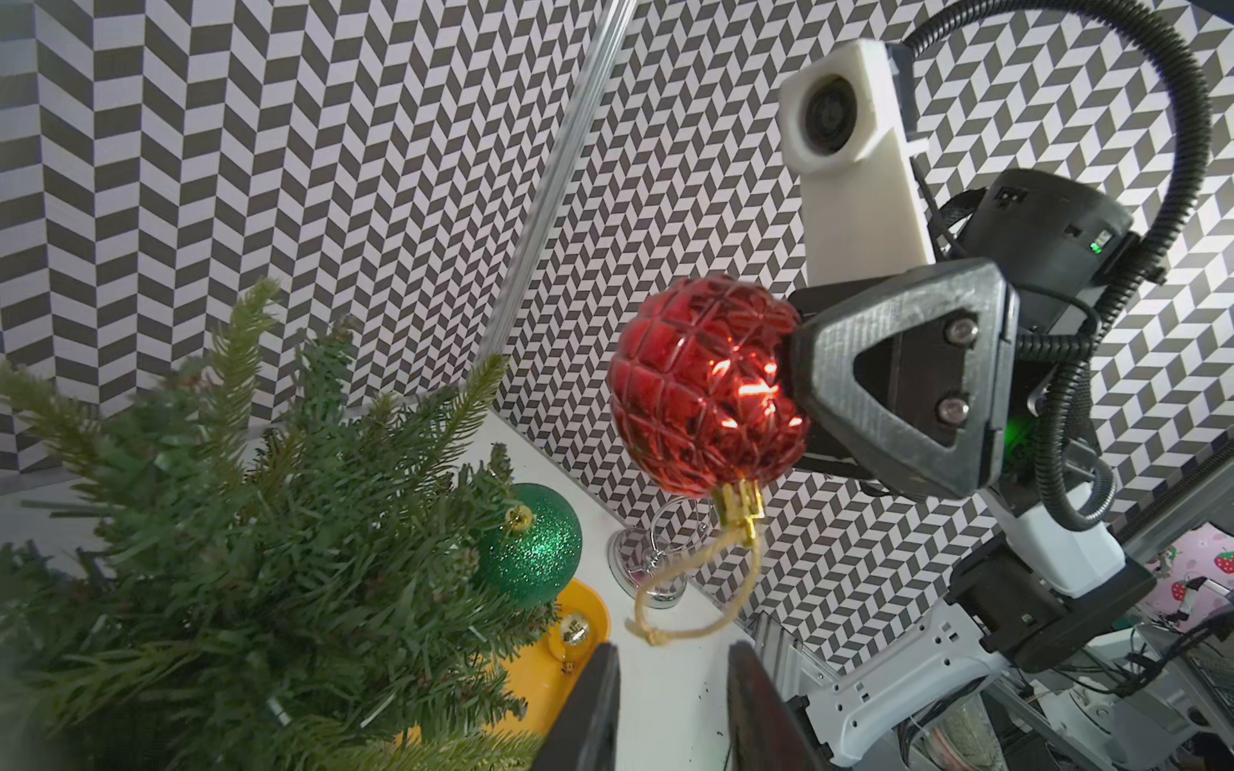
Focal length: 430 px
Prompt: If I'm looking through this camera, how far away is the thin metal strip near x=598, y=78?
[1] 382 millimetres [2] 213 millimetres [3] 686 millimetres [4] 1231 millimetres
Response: 3

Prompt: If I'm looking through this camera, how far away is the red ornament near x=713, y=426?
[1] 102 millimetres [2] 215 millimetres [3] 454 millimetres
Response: 1

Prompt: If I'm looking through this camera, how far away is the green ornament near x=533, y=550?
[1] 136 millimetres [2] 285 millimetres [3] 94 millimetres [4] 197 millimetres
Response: 4

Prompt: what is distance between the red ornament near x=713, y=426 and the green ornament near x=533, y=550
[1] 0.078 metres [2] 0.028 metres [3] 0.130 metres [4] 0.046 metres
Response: 3

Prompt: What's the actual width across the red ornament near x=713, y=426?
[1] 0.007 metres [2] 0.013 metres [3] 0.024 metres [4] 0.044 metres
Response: 4

